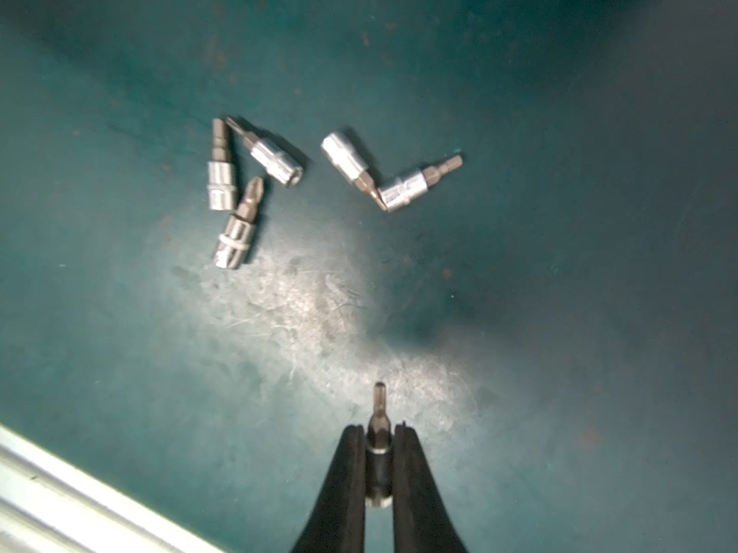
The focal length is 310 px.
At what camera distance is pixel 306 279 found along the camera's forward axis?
0.141m

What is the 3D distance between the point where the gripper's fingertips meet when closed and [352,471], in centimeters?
2.3

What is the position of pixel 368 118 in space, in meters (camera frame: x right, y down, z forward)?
(0.000, -0.062, 0.129)

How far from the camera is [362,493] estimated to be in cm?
7.2

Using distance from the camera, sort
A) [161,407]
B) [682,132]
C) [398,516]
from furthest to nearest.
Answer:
1. [161,407]
2. [682,132]
3. [398,516]

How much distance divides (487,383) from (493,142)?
0.099m

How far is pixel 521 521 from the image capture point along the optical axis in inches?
6.05

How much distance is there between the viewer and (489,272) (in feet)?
0.446

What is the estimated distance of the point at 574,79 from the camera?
0.122 m

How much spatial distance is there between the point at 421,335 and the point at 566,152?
9.3 centimetres

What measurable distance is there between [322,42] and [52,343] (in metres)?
0.186

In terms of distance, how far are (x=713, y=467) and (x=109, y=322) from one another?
0.291 meters

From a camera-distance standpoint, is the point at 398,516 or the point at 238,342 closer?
the point at 398,516

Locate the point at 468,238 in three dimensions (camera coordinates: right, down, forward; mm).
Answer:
(43, -15, 134)

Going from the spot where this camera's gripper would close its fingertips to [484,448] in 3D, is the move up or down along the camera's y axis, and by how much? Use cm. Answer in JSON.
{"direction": "down", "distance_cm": 2.7}

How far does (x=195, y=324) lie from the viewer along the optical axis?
0.487ft

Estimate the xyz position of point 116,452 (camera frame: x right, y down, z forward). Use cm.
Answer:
(-13.1, 8.5, 16.2)

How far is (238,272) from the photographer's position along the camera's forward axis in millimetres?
143

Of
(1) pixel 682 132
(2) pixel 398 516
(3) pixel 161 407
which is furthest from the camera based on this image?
(3) pixel 161 407

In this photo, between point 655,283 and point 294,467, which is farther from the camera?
point 294,467

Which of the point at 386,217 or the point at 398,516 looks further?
the point at 386,217

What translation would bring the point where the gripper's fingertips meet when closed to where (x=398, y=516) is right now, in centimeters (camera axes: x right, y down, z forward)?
(0.2, 0.0, -2.6)

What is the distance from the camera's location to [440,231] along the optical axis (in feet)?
0.442

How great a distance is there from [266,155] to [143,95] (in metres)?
0.064

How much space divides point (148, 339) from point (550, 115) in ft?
0.667

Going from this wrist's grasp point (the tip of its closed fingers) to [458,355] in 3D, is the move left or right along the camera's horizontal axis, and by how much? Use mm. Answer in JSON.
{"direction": "right", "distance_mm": 36}

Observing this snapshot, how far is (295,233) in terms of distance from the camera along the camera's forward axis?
0.139m
